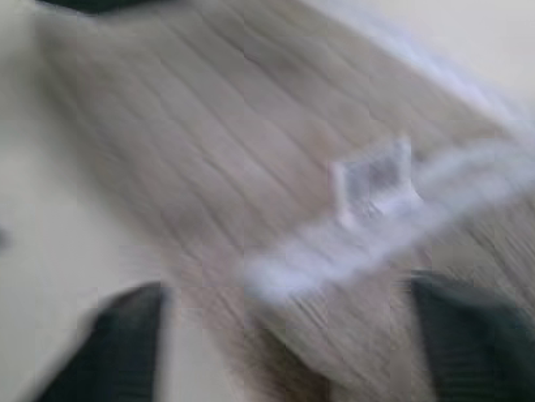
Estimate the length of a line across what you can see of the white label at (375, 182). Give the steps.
Physical size ≈ 2.0 cm
Edge pixels: (337, 193), (410, 173)
Apparent size = √((410 − 337)² + (193 − 173)²) = 76 px
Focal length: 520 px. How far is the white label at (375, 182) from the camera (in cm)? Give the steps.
Depth = focal length × physical size / apparent size = 520 × 2.0 / 76 = 13.7 cm
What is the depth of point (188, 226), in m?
0.16
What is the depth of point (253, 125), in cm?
17.5
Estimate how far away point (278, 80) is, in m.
0.18
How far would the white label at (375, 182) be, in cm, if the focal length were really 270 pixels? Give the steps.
Depth = focal length × physical size / apparent size = 270 × 2.0 / 76 = 7.1 cm
